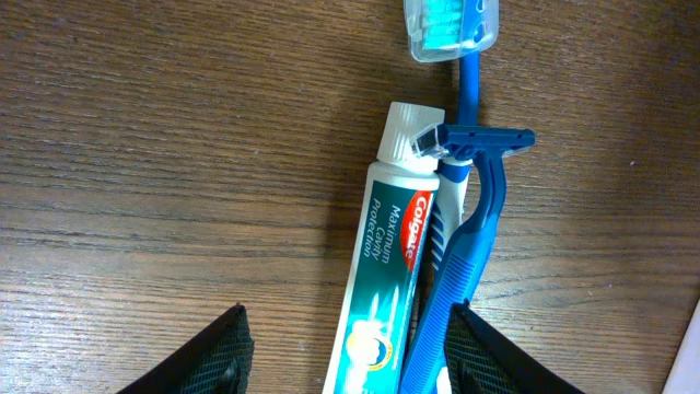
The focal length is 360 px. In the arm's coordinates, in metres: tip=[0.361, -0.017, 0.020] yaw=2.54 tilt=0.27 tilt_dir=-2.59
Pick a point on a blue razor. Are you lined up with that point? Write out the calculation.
Blue razor: pixel (477, 143)
Where the gripper would land: (340, 290)
Gap right in the image ≈ 0.034 m
Gap up in the image ≈ 0.048 m
Image right, in the arm's axes = (cos(yaw), sin(yaw)) = (cos(2.54), sin(2.54)) = (-0.824, 0.566)
Image up, in the arm's axes = (-sin(yaw), cos(yaw)) = (-0.566, -0.824)
Move = gap right · image right + gap up · image up = 0.034 · (-0.824, 0.566) + 0.048 · (-0.566, -0.824) = (-0.055, -0.020) m
Goal = tip + move = (0.361, -0.017) + (-0.055, -0.020) = (0.306, -0.037) m
Distance to move = √((-0.055)² + (-0.020)²) = 0.059 m
Lined up (within 0.02 m)? 0.059 ≥ 0.02, so no
